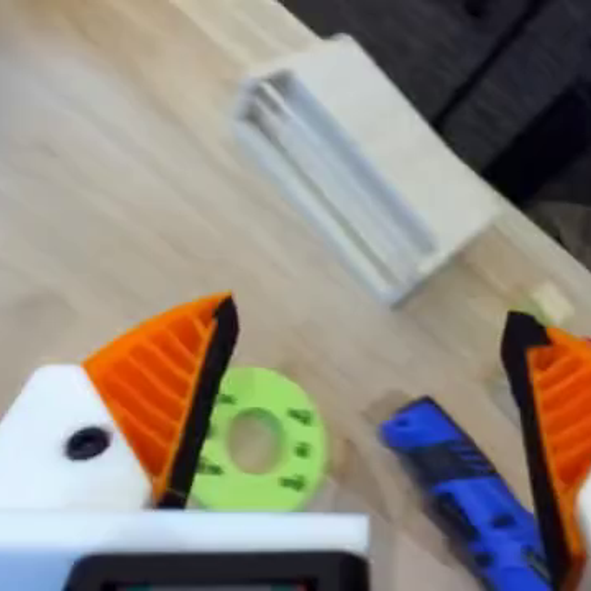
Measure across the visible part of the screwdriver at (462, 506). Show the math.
Real span ≈ 5.0 cm
Opposite edges: (439, 523), (503, 480)
Span in pixels = √((503 − 439)² + (523 − 480)²) = 77 px
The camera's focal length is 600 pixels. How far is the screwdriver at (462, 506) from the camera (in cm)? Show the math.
Depth = focal length × real span ÷ span in pixels = 600 × 5.0 ÷ 77 = 39.0 cm
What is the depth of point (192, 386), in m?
0.160
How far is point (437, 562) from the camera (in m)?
0.381
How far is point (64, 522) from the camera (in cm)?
10.3
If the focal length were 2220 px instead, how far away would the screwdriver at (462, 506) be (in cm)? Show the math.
Depth = focal length × real span ÷ span in pixels = 2220 × 5.0 ÷ 77 = 144.2 cm
